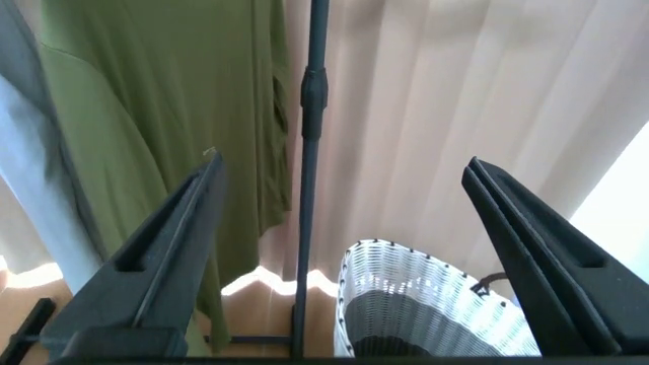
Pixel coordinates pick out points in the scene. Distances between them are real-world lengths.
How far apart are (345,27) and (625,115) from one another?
1.969 feet

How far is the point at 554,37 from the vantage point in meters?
0.650

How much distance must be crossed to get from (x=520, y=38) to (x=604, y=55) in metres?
0.157

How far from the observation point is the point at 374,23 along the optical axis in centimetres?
59.6

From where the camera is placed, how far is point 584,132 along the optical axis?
2.370ft

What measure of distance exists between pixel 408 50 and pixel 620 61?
1.349 ft

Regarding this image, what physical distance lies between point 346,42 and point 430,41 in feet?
0.547

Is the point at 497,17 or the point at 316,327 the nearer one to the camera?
the point at 497,17

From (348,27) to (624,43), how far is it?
1.716 ft

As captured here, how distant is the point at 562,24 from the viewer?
25.07 inches

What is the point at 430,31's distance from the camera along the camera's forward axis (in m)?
0.623

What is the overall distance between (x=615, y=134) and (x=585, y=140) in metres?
0.050

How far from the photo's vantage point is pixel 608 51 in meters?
0.630

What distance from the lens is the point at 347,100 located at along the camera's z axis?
2.282 feet

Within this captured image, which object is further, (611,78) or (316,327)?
(316,327)

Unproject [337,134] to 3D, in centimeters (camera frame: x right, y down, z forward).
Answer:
(3.3, -11.0, 74.9)

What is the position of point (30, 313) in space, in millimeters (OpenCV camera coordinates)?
(-743, 334, 833)

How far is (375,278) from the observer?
0.742m

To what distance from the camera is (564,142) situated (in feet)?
2.445

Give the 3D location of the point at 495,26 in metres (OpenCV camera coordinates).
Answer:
(0.336, -0.304, 0.637)
